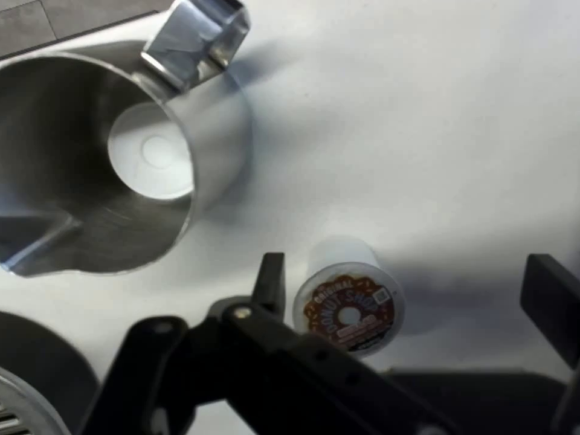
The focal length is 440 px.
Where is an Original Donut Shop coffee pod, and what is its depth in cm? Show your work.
Pixel: (349, 299)
Endpoints: (309, 277), (403, 317)
Size in pixels = sqrt((403 - 309)^2 + (317 - 277)^2) = 102 px
Real size ≈ 4.6 cm
Depth = focal length * real size / size in pixels = 440 * 4.6 / 102 = 19.8 cm
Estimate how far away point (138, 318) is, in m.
0.242
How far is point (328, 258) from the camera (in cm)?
22.6
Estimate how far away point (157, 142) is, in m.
0.162
